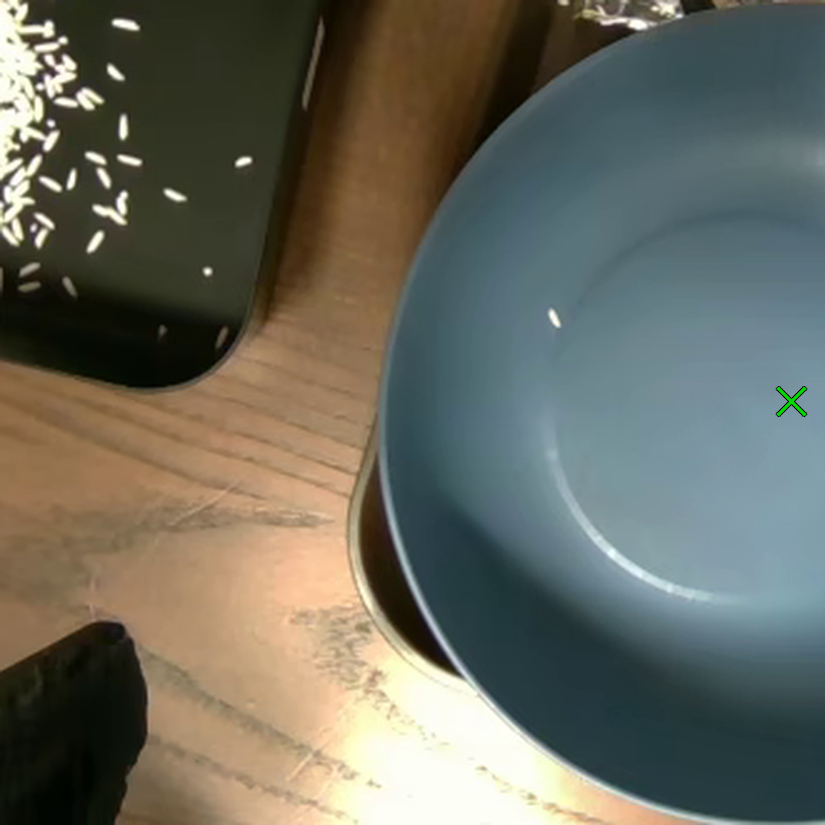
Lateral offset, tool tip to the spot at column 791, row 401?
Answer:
Right by 8.1 centimetres.
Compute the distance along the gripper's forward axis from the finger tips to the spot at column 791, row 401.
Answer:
14.4 centimetres.
